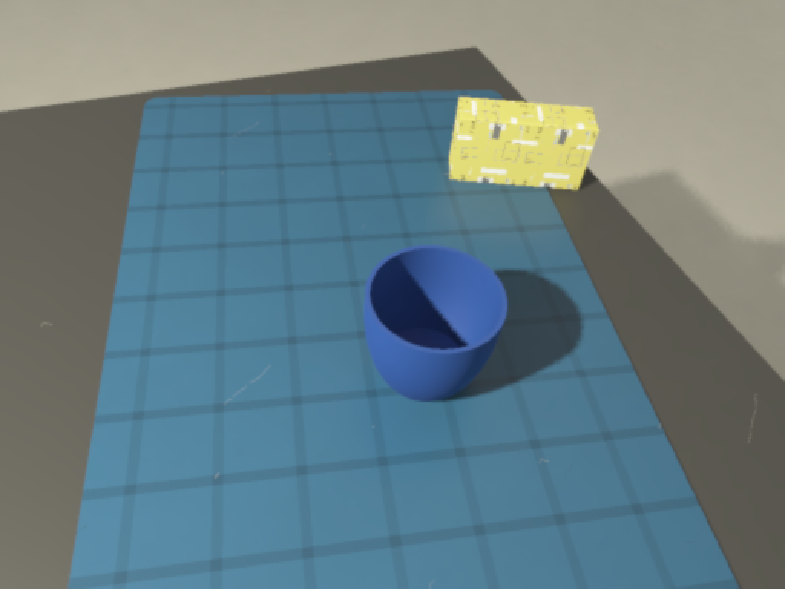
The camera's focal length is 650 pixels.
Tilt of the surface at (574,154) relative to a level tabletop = 90 degrees
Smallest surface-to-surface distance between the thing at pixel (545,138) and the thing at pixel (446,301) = 152mm
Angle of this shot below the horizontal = 48 degrees
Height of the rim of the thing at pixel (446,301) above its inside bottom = 62mm
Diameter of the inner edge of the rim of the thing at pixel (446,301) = 73mm
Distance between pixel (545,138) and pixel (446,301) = 177mm
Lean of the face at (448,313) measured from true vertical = 17 degrees
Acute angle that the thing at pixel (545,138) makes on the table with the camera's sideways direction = 2 degrees
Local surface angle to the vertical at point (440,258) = 1 degree
